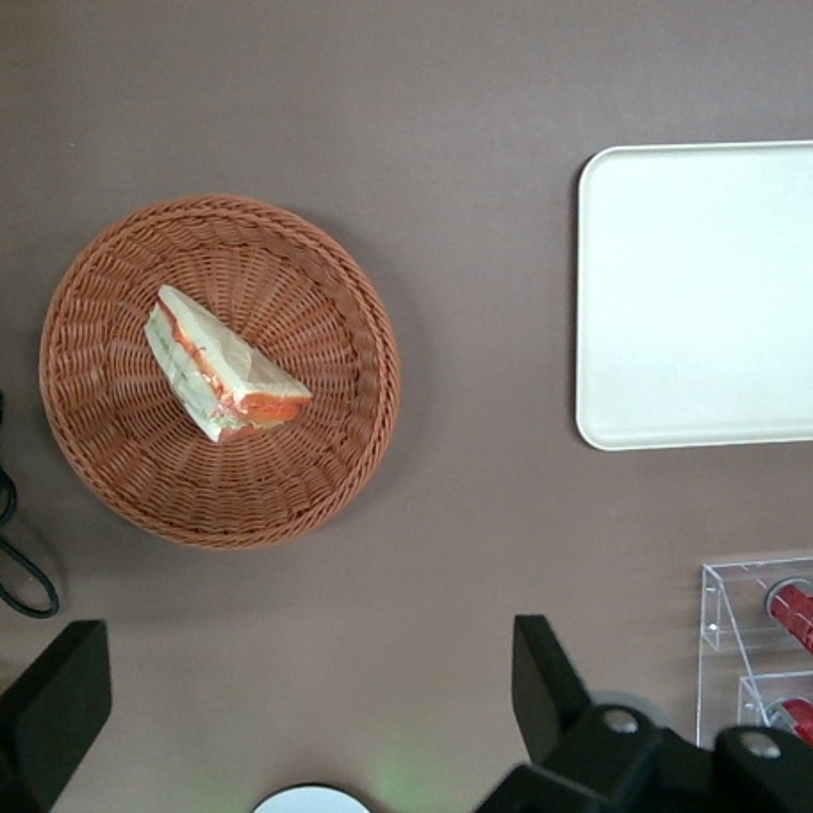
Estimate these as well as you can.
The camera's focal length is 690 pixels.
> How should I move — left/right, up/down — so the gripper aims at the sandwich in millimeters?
110 mm left and 3 mm up
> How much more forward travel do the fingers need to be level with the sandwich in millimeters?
roughly 338 mm
